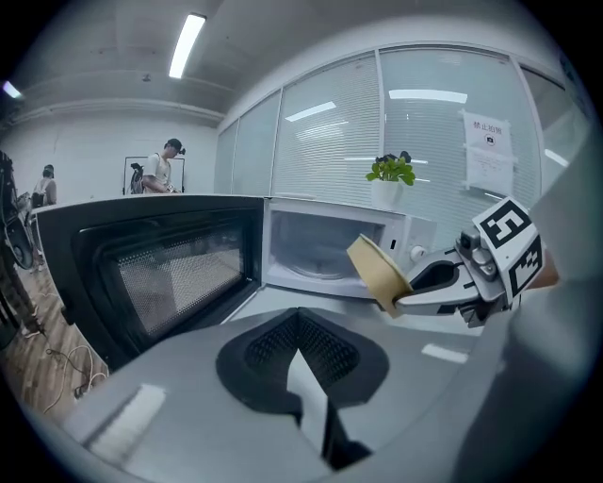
<question>Does the spot at pixel (200, 129) or the spot at pixel (258, 174) sit farther from the camera?</question>
<answer>the spot at pixel (200, 129)</answer>
<question>How far away from the viewer does the spot at pixel (224, 117) sit?</question>
<answer>8.0ft</answer>
<question>What's the camera's distance to the spot at pixel (429, 207)?</question>
<answer>2.1ft</answer>
<question>So how far away from us is the spot at pixel (242, 264) in this picture?</question>
<answer>1.0ft</answer>
<question>dist the spot at pixel (429, 207) to the spot at pixel (234, 116)?</question>
<answer>11.0ft</answer>
